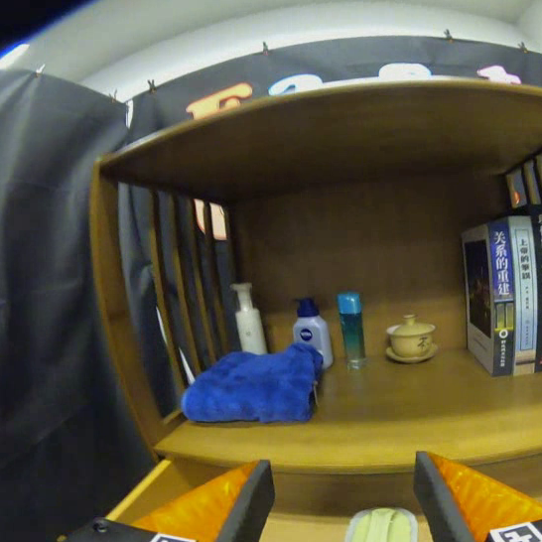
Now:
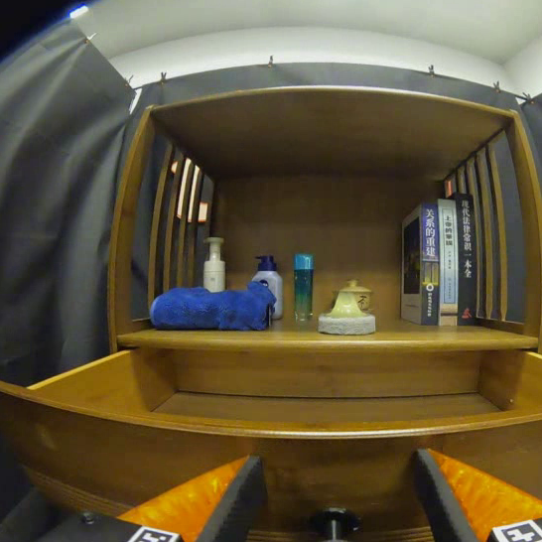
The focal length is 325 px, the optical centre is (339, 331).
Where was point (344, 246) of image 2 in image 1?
[396, 270]
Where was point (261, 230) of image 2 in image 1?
[294, 262]
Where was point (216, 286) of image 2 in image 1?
[255, 343]
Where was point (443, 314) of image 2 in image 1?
[518, 363]
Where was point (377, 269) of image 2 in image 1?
[437, 294]
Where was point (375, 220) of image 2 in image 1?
[428, 233]
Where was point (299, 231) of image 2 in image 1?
[339, 257]
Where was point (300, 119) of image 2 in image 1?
[303, 132]
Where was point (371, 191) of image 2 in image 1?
[418, 196]
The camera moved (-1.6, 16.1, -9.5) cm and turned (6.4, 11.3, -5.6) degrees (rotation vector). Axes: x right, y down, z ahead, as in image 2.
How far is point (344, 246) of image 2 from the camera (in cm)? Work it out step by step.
Same point in image 1: (396, 270)
Lens distortion: too large to triangulate
Estimated depth ≈ 71.6 cm
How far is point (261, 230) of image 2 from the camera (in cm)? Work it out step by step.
Same point in image 1: (294, 262)
Lens distortion: too large to triangulate
Estimated depth ≈ 70.4 cm
